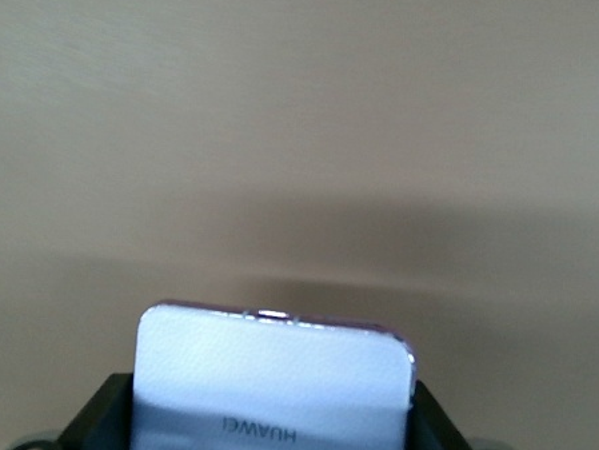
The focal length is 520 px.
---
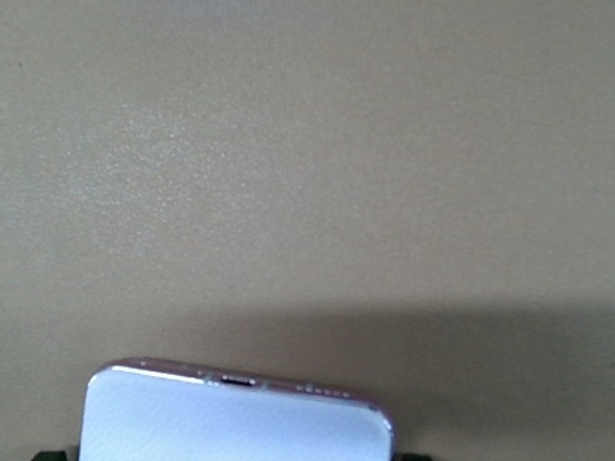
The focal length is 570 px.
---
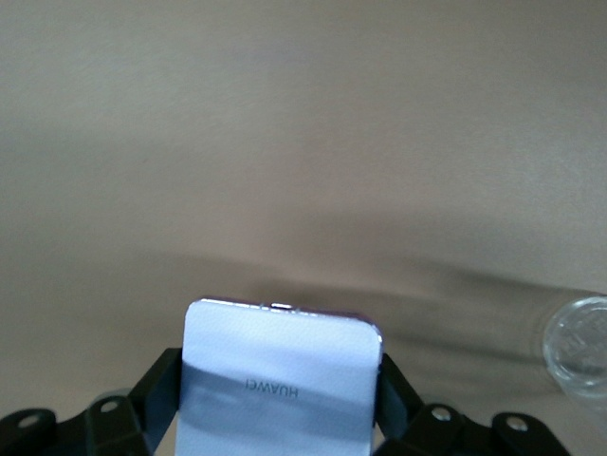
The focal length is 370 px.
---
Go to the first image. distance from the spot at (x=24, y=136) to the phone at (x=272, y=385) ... 0.16 metres
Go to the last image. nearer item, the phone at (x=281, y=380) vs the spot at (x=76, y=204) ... the phone at (x=281, y=380)
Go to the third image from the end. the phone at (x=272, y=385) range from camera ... 0.13 metres
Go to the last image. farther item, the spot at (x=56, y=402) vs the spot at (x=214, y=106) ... the spot at (x=56, y=402)
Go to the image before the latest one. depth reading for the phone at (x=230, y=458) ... 0.13 metres
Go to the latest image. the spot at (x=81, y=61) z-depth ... 0.19 metres
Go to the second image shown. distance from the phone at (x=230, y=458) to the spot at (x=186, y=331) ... 0.04 metres
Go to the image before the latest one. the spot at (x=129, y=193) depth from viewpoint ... 0.15 metres
